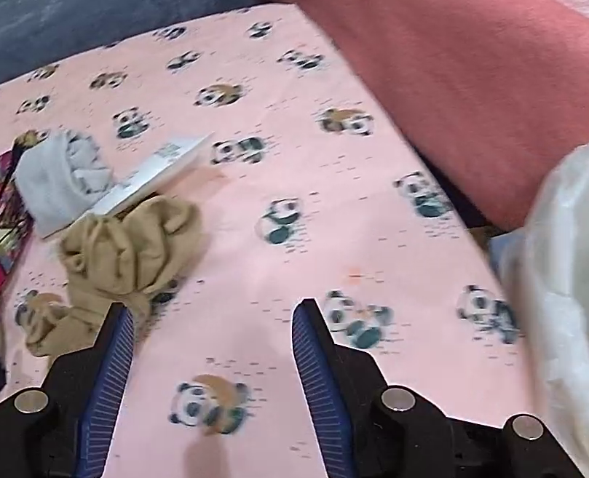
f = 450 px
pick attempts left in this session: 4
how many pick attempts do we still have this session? There are 4 pick attempts left this session.
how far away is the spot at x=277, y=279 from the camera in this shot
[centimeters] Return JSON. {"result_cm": 23.2}
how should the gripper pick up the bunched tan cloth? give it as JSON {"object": "bunched tan cloth", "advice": "pinch a raised fold, close gently, and lift slowly so it doesn't drag the sheet along"}
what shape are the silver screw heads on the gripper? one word Round
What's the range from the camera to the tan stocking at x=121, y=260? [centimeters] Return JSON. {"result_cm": 19.8}
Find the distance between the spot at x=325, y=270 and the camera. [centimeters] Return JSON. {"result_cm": 23.4}
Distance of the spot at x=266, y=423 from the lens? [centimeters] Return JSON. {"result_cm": 18.9}
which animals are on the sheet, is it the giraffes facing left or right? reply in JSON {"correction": "the animals printed on the sheet are pandas, not giraffes"}
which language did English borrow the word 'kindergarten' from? From German
